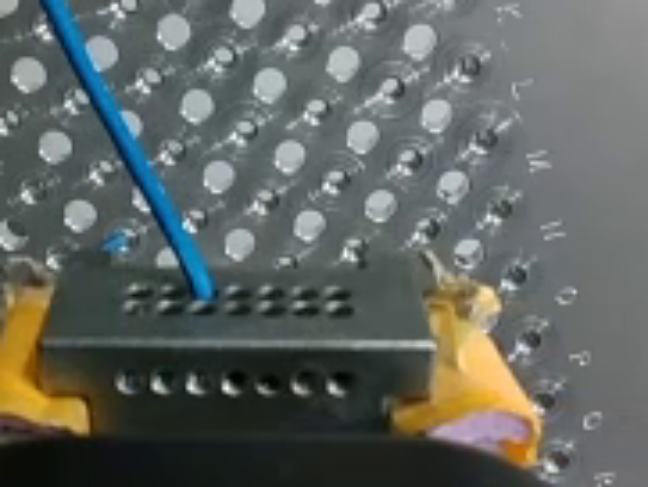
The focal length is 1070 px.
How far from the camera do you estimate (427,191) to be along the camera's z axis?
293 mm

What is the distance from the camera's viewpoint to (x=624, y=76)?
0.285 metres

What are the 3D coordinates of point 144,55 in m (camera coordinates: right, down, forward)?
(-0.047, -0.049, 0.277)

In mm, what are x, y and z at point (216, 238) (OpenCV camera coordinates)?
(-30, -1, 294)

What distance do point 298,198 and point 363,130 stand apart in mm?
25

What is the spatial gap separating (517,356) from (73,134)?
13.9cm

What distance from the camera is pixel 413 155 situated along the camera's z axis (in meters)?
0.290

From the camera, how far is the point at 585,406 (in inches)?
12.44

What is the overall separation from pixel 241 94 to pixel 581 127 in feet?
0.294

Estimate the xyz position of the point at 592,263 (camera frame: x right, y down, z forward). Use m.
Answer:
(0.073, 0.005, 0.302)

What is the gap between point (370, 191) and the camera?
0.292 m

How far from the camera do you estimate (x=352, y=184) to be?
29.1cm

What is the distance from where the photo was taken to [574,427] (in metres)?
0.318

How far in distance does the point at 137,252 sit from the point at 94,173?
0.025 meters

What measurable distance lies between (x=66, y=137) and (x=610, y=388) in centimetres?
16.9

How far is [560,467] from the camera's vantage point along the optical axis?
0.323m

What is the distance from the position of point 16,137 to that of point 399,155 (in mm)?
103

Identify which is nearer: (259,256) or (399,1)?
(399,1)

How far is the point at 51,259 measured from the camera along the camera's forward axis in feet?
0.965
